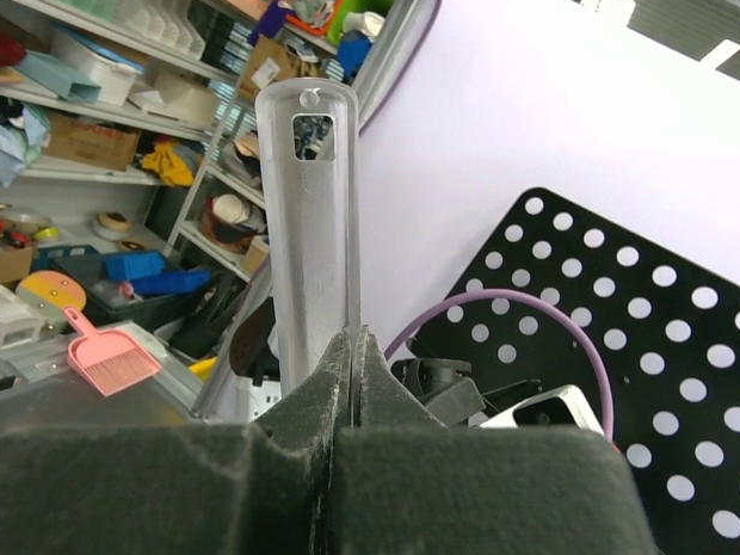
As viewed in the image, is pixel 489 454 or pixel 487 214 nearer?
pixel 489 454

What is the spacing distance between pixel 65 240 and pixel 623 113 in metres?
2.498

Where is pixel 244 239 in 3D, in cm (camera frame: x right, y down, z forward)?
(-66.6, -20.2, 249.3)

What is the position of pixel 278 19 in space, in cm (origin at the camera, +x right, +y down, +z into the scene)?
(-42.3, -119.4, 217.0)

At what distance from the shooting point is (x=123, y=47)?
197.0 centimetres

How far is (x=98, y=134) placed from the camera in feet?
6.791

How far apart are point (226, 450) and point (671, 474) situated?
1.812 feet

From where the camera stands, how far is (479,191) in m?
0.674

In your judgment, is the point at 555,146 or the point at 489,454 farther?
the point at 555,146

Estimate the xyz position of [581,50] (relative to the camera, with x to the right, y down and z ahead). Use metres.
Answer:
(0.278, -0.297, 0.606)

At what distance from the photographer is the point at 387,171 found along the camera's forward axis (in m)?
0.743

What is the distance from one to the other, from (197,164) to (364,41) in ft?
3.820

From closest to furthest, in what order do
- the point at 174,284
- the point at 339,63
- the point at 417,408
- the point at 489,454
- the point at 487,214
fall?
the point at 489,454, the point at 417,408, the point at 487,214, the point at 339,63, the point at 174,284

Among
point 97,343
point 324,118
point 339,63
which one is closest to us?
point 324,118

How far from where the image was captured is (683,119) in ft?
1.803

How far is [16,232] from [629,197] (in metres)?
2.192

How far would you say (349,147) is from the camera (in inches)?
5.48

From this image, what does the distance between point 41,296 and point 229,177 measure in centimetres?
101.6

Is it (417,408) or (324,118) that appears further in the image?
(324,118)

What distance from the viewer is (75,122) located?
6.489 ft

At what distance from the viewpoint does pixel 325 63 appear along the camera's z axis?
2245mm

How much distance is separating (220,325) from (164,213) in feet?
3.237

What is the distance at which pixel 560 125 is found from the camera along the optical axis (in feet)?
2.025
